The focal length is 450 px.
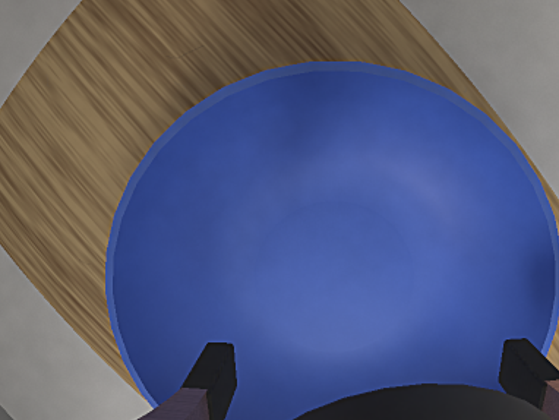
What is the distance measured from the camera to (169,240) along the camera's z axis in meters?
0.161

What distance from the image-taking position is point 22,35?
0.174 meters

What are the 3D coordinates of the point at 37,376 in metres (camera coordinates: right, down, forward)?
(-0.133, 0.086, 0.205)

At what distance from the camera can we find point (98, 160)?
0.588ft

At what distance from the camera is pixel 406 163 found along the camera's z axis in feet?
0.508

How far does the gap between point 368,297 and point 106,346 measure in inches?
4.88

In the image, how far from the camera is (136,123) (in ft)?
0.573

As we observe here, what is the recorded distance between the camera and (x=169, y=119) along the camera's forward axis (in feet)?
0.567

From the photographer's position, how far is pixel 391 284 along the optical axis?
170mm

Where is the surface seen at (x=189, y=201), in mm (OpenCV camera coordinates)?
(-32, -3, 159)

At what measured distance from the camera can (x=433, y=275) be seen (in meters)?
0.167
